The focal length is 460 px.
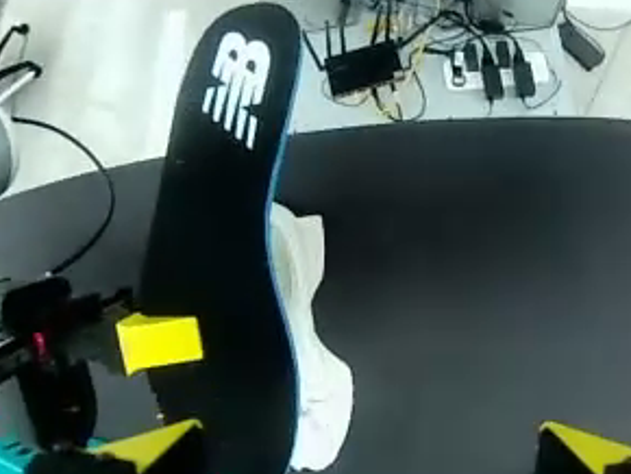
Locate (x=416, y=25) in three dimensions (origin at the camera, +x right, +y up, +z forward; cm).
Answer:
(25.5, 57.2, 111.4)

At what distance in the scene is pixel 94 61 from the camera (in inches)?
66.50

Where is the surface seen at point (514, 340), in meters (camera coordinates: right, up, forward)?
(0.207, -0.107, 0.438)

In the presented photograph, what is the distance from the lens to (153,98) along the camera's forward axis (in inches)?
60.97

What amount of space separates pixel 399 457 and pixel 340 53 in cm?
104.9

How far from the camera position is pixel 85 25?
1.745 m

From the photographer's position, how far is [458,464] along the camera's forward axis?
445 millimetres

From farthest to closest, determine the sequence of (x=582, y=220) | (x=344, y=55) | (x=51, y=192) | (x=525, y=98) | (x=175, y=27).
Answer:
(x=175, y=27) > (x=344, y=55) > (x=525, y=98) > (x=51, y=192) > (x=582, y=220)

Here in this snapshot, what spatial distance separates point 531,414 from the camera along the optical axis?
0.425m

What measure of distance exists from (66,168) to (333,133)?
1.584 metres

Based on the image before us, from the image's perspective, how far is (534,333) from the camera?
433 millimetres

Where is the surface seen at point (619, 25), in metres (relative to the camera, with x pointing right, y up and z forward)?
(0.901, 0.679, 1.071)

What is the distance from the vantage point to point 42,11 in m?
1.891

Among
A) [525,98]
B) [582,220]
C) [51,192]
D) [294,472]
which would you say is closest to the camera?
[582,220]

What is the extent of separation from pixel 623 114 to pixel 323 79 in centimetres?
86.0

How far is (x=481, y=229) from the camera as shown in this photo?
459 mm

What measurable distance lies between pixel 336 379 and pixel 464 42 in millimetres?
970

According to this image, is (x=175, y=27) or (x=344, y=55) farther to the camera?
(x=175, y=27)

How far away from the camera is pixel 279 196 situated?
531 mm

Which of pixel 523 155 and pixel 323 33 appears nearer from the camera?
pixel 523 155

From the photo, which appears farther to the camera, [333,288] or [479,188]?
[333,288]

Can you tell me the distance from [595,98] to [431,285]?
1.007 meters

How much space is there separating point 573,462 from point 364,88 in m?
1.186
